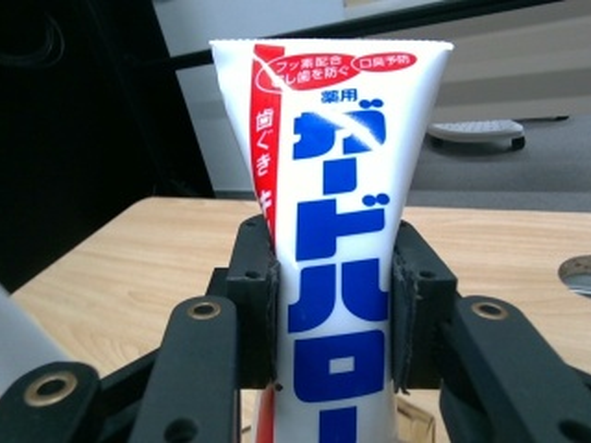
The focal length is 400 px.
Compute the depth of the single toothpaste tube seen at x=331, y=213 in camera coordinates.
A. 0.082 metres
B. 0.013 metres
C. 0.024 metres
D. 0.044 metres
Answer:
A. 0.082 metres
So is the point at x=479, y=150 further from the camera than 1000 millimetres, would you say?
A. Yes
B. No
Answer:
A. Yes
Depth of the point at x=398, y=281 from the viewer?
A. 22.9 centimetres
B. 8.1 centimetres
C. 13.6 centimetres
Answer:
B. 8.1 centimetres
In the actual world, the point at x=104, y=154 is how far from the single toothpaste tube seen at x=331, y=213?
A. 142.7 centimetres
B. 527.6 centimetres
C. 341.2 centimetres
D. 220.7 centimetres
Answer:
A. 142.7 centimetres
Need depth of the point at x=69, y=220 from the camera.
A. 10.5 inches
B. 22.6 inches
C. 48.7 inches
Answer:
C. 48.7 inches
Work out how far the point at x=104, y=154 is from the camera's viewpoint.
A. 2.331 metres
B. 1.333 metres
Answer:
B. 1.333 metres
